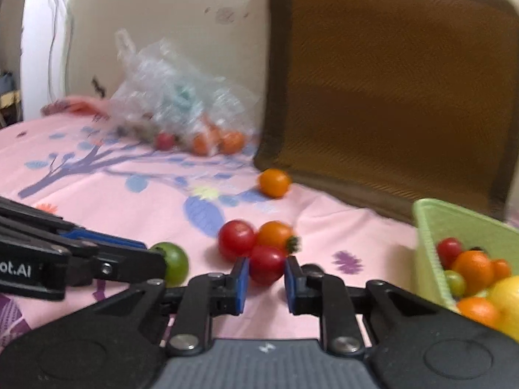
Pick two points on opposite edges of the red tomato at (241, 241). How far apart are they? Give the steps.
True size ~ 2.5 cm
Endpoints: (218, 241), (255, 241)
Apparent size = 255 - 218 = 37 px
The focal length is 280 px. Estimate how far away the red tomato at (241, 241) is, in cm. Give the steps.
Depth = focal length * true size / apparent size = 280 * 2.5 / 37 = 18.9 cm
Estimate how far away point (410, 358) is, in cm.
4.5
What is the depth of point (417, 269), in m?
0.18
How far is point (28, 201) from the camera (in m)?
0.20
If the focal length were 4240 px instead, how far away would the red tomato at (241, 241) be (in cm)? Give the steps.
Depth = focal length * true size / apparent size = 4240 * 2.5 / 37 = 286.5 cm
